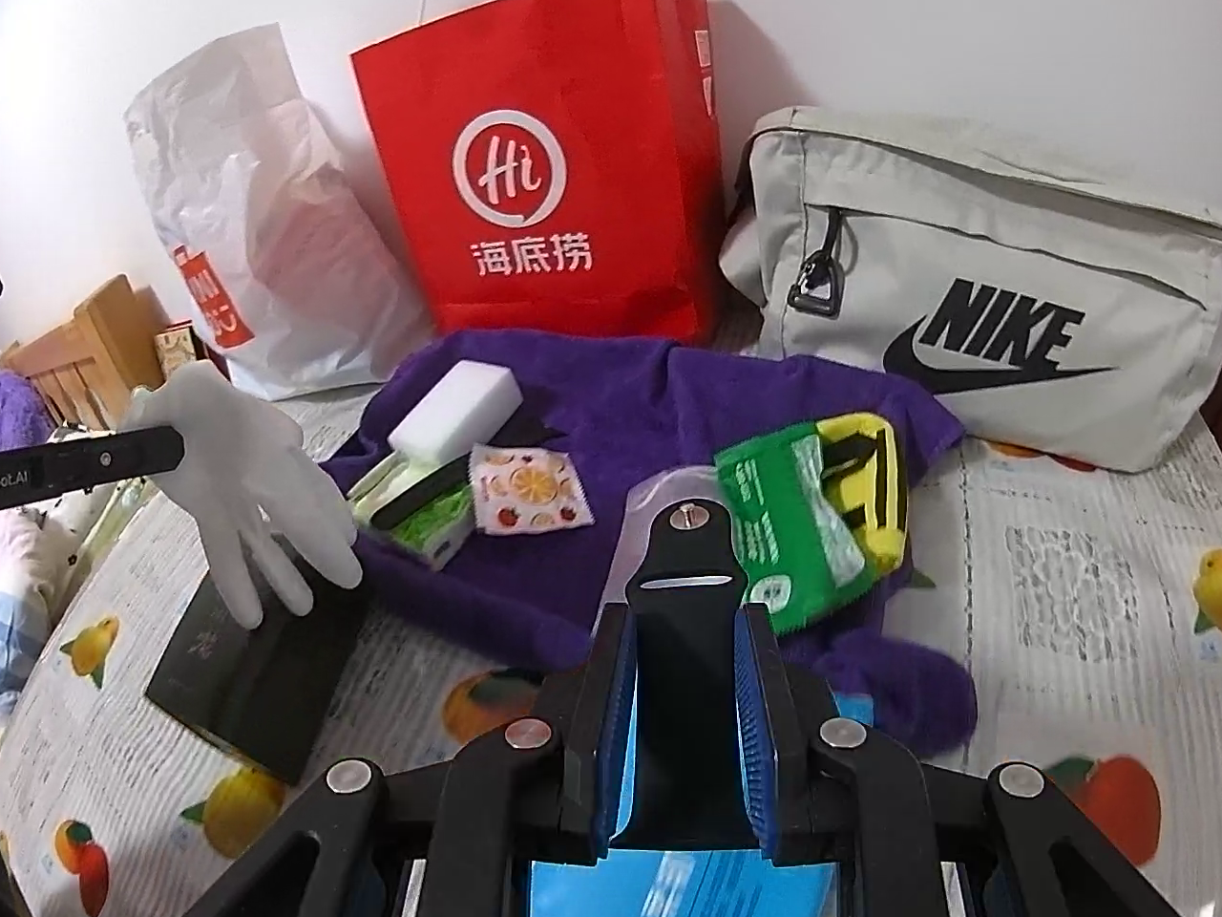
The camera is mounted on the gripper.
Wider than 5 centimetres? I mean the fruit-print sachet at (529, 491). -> Yes.
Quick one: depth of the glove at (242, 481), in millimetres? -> 203 millimetres.
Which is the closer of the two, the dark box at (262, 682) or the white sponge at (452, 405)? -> The dark box.
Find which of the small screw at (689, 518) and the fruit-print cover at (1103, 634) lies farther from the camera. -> The fruit-print cover.
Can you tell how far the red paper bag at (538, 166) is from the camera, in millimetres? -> 334 millimetres.
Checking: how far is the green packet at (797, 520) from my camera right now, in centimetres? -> 24.2 centimetres.
